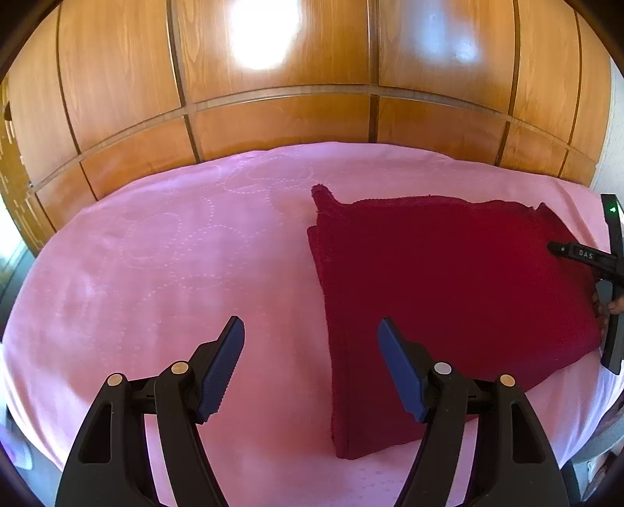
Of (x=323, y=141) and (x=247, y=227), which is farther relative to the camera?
(x=323, y=141)

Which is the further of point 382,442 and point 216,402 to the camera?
point 382,442

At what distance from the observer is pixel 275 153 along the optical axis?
442 mm

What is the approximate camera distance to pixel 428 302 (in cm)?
18.9

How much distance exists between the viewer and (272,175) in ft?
1.238

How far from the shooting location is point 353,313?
0.183 meters

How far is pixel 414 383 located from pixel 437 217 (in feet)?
0.722

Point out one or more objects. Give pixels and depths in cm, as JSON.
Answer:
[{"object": "dark red cloth", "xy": [449, 293], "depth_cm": 19.3}]

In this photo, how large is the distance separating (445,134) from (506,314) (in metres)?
0.478

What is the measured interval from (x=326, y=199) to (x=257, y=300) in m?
0.147

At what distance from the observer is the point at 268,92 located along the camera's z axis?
39.9cm

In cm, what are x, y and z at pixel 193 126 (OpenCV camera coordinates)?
(-26.2, -29.0, 42.8)

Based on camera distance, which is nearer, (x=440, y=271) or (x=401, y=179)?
(x=440, y=271)

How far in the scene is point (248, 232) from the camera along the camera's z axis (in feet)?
0.919

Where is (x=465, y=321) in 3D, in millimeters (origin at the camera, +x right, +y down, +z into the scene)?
(135, 55, 174)

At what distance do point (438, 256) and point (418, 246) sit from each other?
0.023 m

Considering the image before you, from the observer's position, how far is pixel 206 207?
325 mm

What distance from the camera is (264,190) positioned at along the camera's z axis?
345mm
